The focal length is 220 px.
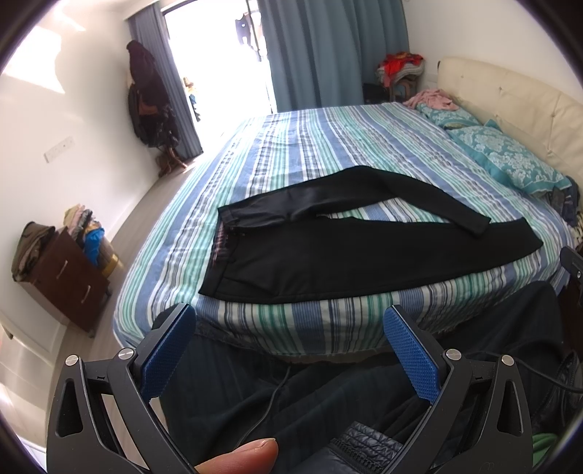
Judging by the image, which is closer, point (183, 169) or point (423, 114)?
point (423, 114)

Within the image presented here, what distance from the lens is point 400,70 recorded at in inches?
64.19

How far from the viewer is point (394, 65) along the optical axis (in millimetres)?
1647

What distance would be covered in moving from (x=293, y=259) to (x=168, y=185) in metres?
2.24

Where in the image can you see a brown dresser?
(62, 277)

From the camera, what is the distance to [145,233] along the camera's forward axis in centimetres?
159.0

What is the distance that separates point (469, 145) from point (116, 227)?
277.7 centimetres

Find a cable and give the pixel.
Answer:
(270, 402)

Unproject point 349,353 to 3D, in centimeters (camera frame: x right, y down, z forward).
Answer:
(14.5, 26.8, 47.8)

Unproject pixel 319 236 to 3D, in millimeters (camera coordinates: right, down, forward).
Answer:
(72, -11, 520)

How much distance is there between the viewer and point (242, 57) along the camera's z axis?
7.787 ft

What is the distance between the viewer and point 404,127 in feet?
3.67

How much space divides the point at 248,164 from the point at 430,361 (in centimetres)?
100.2

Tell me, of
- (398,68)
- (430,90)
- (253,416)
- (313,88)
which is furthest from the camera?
(313,88)

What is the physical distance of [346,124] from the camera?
1.27 metres

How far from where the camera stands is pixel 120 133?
5.518ft

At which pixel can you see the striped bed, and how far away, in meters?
(310,146), 1.020 meters

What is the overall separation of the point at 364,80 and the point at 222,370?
2907 mm

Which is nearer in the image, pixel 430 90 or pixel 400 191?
pixel 400 191

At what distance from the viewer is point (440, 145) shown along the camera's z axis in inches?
35.04
